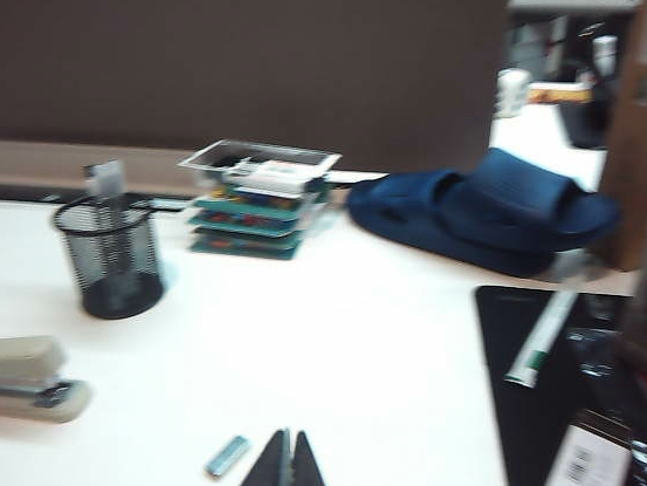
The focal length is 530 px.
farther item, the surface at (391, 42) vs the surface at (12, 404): The surface at (391, 42)
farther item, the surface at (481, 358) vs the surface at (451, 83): The surface at (451, 83)
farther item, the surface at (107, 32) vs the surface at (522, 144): The surface at (522, 144)
